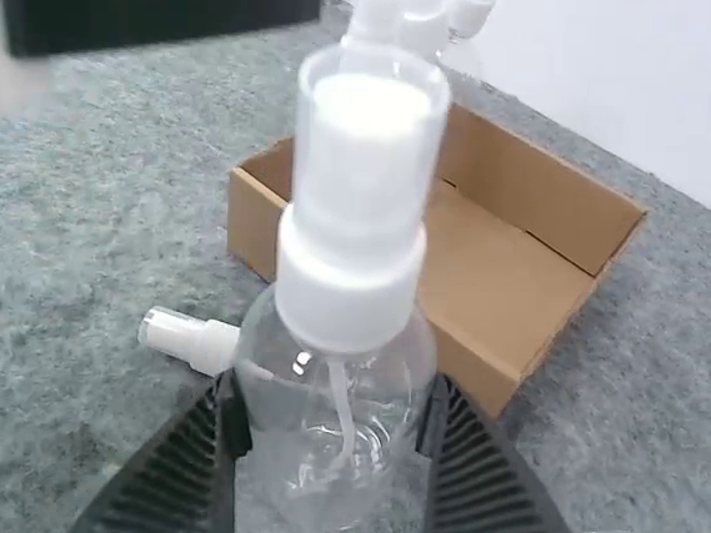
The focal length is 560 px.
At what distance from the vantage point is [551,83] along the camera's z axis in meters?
0.455

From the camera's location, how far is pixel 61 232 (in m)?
0.277

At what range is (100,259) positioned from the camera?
27.1cm

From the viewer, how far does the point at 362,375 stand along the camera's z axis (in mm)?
106

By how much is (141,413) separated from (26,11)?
164 millimetres

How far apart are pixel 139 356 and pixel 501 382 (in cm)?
15.0

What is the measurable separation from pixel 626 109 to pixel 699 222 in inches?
3.94

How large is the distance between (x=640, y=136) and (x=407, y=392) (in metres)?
0.397

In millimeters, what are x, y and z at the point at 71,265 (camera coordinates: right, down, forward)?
(-132, -1, 265)

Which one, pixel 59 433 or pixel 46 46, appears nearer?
pixel 46 46

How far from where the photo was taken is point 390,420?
116 millimetres

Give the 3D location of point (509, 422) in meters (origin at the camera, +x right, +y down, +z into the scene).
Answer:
(0.070, 0.072, 0.257)

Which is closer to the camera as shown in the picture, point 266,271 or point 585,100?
point 266,271

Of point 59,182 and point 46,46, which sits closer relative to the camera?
point 46,46

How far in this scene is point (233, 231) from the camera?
0.918ft

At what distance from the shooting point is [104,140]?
1.085ft

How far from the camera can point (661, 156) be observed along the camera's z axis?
1.403ft

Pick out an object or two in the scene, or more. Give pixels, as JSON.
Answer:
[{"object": "clear bottle", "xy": [336, 447]}]
